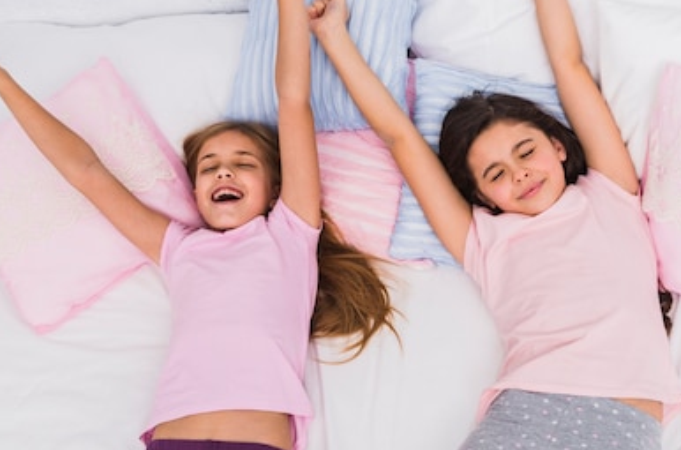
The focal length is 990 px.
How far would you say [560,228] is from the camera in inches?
63.5

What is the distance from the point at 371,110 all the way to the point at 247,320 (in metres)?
0.43

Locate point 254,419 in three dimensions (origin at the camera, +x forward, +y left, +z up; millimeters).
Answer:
(1556, 134, -306)

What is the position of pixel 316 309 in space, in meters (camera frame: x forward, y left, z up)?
(1.72, 0.04, -0.15)

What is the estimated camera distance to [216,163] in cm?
173

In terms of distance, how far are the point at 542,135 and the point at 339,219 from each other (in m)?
0.39

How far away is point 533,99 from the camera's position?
5.79ft

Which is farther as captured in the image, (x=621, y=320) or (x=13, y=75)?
(x=13, y=75)

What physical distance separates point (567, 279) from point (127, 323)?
0.78 metres

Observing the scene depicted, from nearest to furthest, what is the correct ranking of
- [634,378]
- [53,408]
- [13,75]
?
[634,378]
[53,408]
[13,75]

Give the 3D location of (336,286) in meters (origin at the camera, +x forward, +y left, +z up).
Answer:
(1.71, 0.01, -0.11)

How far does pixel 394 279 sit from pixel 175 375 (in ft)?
1.34

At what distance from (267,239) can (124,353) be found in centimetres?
33

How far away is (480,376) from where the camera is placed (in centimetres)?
160

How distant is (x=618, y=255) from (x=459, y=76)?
47cm

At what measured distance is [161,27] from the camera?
6.63 feet

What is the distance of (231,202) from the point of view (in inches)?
67.4

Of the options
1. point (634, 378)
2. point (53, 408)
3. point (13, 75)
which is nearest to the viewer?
point (634, 378)

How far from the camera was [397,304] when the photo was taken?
1704mm

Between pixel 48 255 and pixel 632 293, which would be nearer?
pixel 632 293

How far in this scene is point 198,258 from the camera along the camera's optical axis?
1.71 metres

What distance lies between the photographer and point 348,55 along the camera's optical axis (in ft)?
5.74

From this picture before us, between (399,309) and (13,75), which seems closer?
(399,309)
